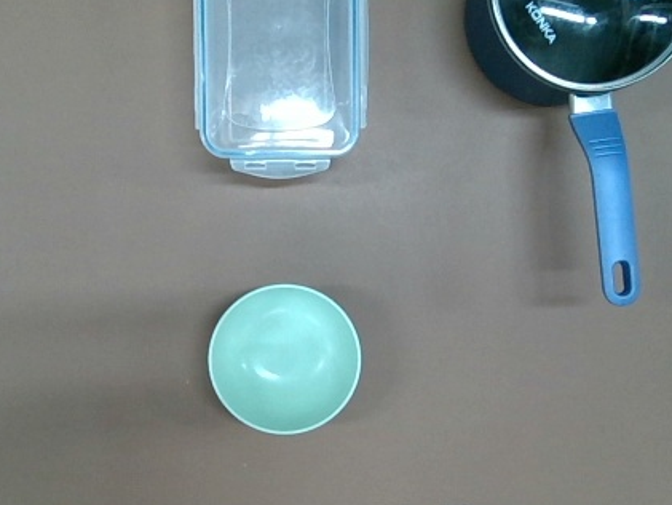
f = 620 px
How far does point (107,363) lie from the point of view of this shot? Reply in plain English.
58.0 centimetres.
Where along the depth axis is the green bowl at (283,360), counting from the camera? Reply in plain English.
59.1 centimetres or so.
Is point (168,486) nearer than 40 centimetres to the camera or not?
No.
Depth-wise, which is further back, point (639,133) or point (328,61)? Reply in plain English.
Point (639,133) is further away.
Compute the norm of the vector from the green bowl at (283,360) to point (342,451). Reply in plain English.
11.2 centimetres or so.
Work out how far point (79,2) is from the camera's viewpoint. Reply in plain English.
56.4 centimetres or so.
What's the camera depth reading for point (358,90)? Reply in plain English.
Point (358,90) sits about 52.9 centimetres away.
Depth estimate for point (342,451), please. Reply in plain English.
Maybe 60.8 centimetres.
